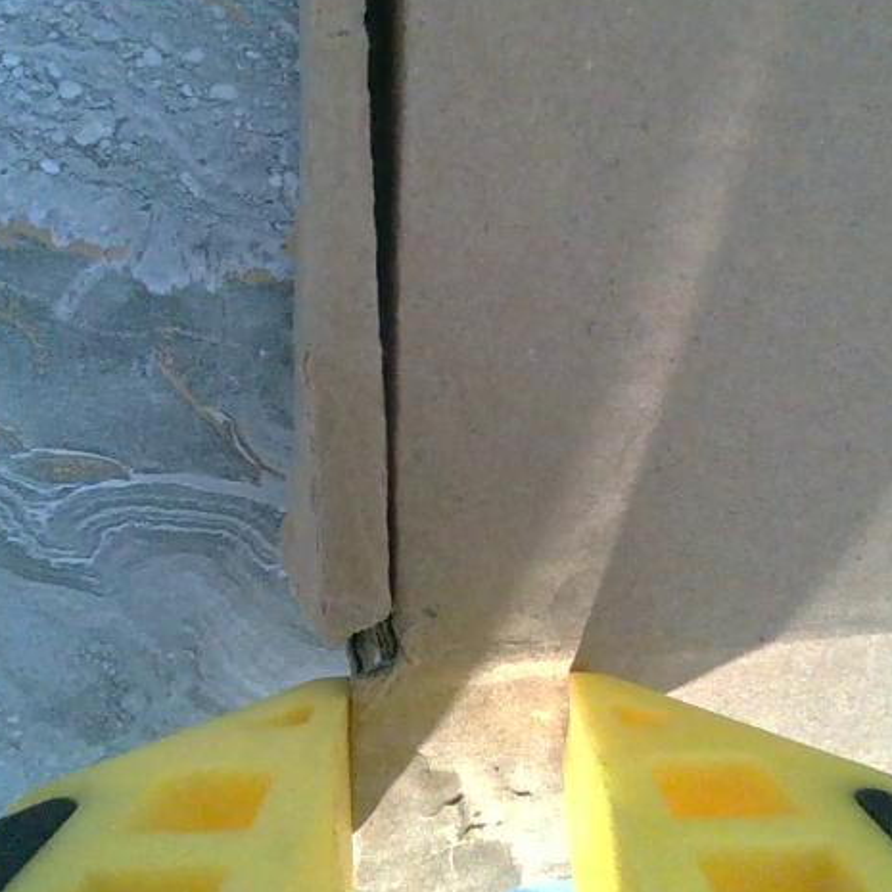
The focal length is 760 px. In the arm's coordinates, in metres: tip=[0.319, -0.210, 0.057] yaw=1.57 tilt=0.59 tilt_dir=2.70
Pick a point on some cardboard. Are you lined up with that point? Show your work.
Cardboard: pixel (726, 357)
Where the gripper would land: (457, 719)
Error right in the image ≈ 0.032 m
Error up in the image ≈ 0.045 m
Image right, in the arm's axes = (cos(yaw), sin(yaw)) = (cos(1.57), sin(1.57)) = (0.001, 1.000)
Image up, in the arm's axes = (-sin(yaw), cos(yaw)) = (-1.000, 0.001)
Move = error right × image right + error up × image up = 0.032 × (0.001, 1.000) + 0.045 × (-1.000, 0.001) = (-0.045, 0.032) m
Target = tip + move = (0.319, -0.210) + (-0.045, 0.032) = (0.274, -0.178) m
Distance to move = √((-0.045)² + 0.032²) = 0.055 m
Lined up (within 0.02 m)? 0.055 ≥ 0.02, so no
